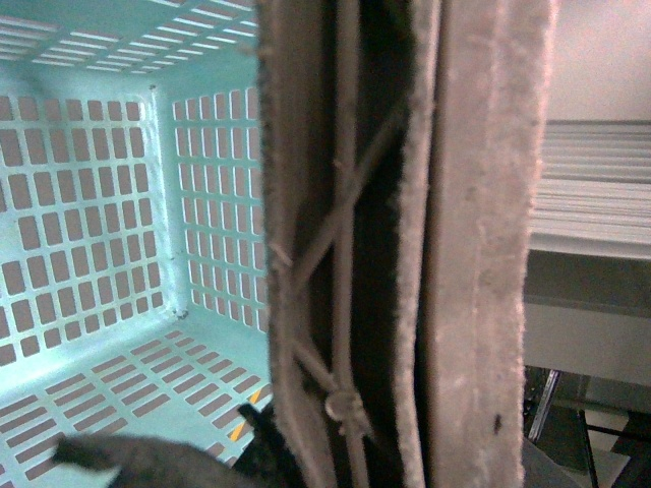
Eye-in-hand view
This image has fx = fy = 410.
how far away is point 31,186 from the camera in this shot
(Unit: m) 0.260 metres
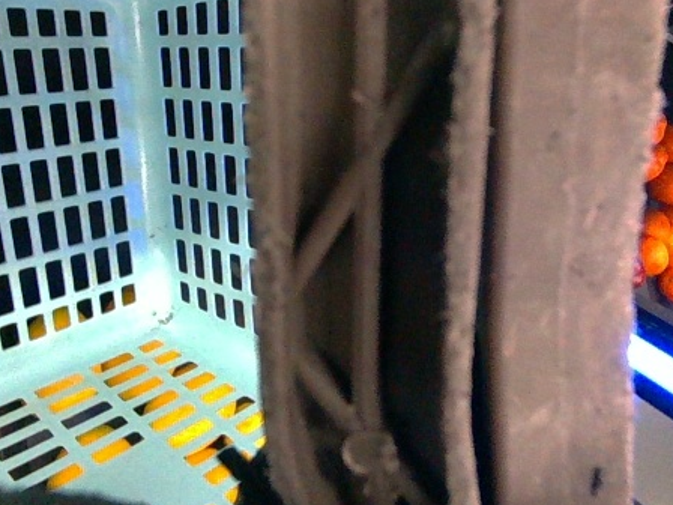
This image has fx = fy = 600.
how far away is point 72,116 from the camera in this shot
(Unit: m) 0.308 metres
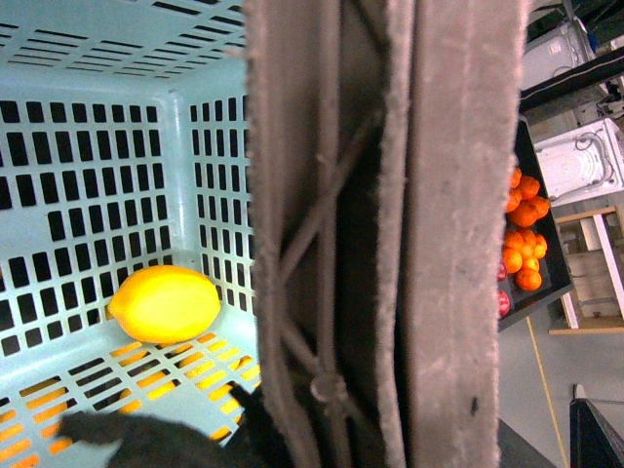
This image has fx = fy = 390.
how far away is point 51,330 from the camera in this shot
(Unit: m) 0.290 metres
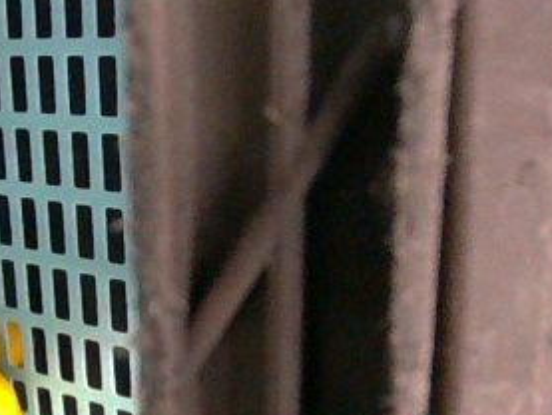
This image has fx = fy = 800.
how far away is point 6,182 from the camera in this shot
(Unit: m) 0.315 metres
